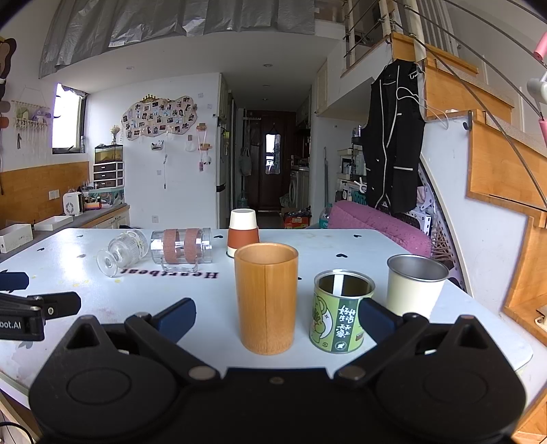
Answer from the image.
Question: Can you tell if the bamboo cup @ 266,296 is more than 0.66 ft away from the camera?
Answer: Yes

Question: From where this photo was taken, how far away is the surface at 280,52?
Answer: 6 ft

Question: Of the surface at 293,151 and the surface at 415,247, is the latter farther from the camera?
Answer: No

Question: Range to the surface at 133,199?
Answer: 8 ft

Question: camera to the surface at 299,52 distance pls
Answer: 6 ft

Question: How far away from the viewer does the surface at 288,181 sit?
Answer: 15 ft

Question: distance from the surface at 299,52 to the bamboo cup @ 266,296?
Answer: 7 ft

